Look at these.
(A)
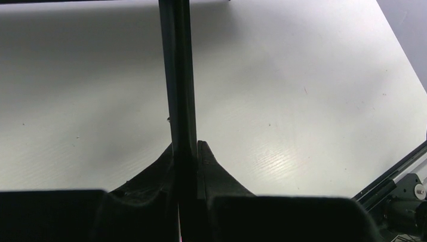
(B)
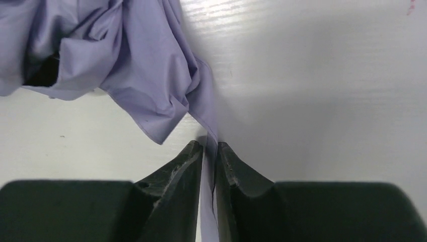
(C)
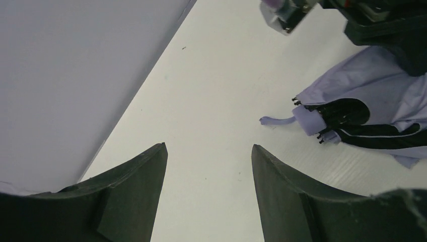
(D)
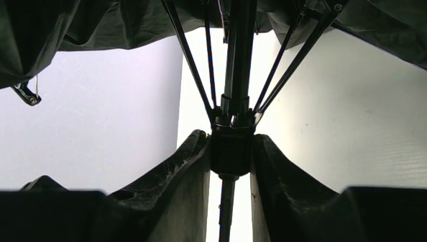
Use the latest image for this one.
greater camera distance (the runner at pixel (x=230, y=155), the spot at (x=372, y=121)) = the spot at (x=372, y=121)
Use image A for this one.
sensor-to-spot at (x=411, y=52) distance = 62 cm
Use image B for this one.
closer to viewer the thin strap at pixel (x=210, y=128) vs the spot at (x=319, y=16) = the spot at (x=319, y=16)
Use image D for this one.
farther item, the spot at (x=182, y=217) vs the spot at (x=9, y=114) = the spot at (x=9, y=114)
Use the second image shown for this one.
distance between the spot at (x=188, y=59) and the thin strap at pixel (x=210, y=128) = 5 cm
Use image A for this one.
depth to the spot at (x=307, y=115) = 48 cm
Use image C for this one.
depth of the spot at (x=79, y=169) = 66 cm
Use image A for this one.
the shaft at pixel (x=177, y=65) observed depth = 8 cm
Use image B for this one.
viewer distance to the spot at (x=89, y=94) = 16 cm
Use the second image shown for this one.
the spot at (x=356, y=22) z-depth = 11 cm
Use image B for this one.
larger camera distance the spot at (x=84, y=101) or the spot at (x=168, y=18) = the spot at (x=84, y=101)
